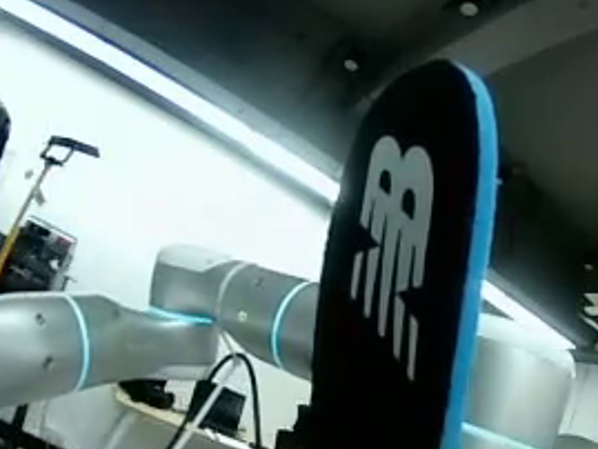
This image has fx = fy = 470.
<question>What's the depth to the surface at (232, 434)? No need to be exact.</question>
<answer>roughly 270 cm</answer>
<question>What's the depth to the surface at (243, 3)? No need to be exact.</question>
<answer>roughly 306 cm</answer>
<question>What's the depth to the surface at (76, 94)? No need to be exact.</question>
<answer>roughly 299 cm</answer>
<question>What's the depth to the surface at (125, 230)? No need to be exact.</question>
<answer>roughly 296 cm</answer>
<question>What's the depth to the surface at (361, 27)? No need to be exact.</question>
<answer>roughly 280 cm</answer>
<question>What's the depth to the surface at (187, 205)? No need to be exact.</question>
<answer>roughly 315 cm</answer>
<question>Tell me how far it is between the surface at (232, 434) and the surface at (187, 205). No need to be exact.</question>
<answer>roughly 151 cm</answer>
<question>What's the z-distance of the surface at (563, 74) from the camera? No need to be exact.</question>
<answer>roughly 229 cm</answer>
